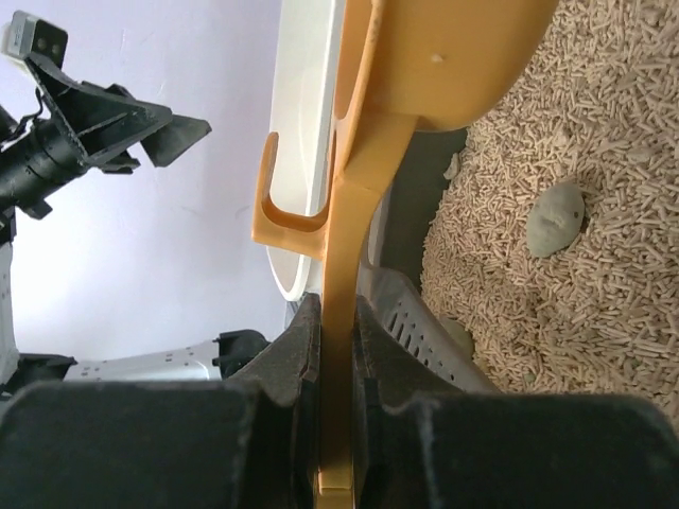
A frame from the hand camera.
The distance between the lens and the handle at [340, 265] is 10.4 cm.
Measured from the camera, the closer of point [467, 144] and point [585, 368] is point [585, 368].
Along the camera's viewing axis, point [273, 332] is 94.9 cm out.
By my estimate, point [66, 68] is 68.5 cm from the camera.
Point [37, 214] lies at roughly 43.8 cm from the camera.
From where the picture was taken, point [619, 152] is about 16.4 cm away.
Looking through the camera, point [438, 95] is about 8.6 cm away.
